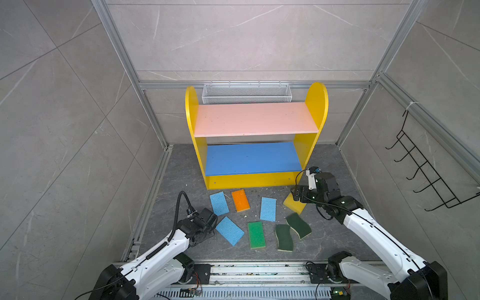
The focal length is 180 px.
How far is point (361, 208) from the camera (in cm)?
54.3
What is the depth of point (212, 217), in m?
0.69
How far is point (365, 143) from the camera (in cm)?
101.7
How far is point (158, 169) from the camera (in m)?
1.16
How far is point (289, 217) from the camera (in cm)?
91.2
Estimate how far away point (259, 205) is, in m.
0.94
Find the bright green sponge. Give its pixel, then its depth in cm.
(257, 238), 82.7 cm
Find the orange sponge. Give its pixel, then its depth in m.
(242, 203), 0.944 m
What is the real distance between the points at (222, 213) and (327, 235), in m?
0.51
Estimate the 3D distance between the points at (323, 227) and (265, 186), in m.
0.35
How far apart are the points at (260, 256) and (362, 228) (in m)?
0.46
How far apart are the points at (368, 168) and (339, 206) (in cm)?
60.5
